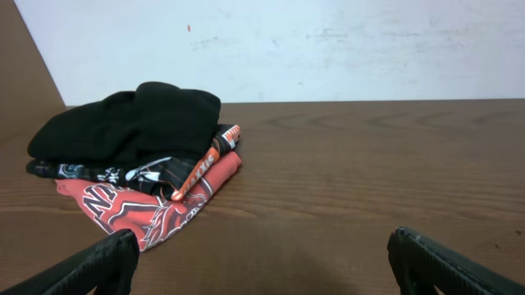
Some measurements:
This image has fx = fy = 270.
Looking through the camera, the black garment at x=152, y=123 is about 317 millimetres away.
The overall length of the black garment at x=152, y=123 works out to 226 millimetres.
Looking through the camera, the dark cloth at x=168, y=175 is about 292 millimetres away.
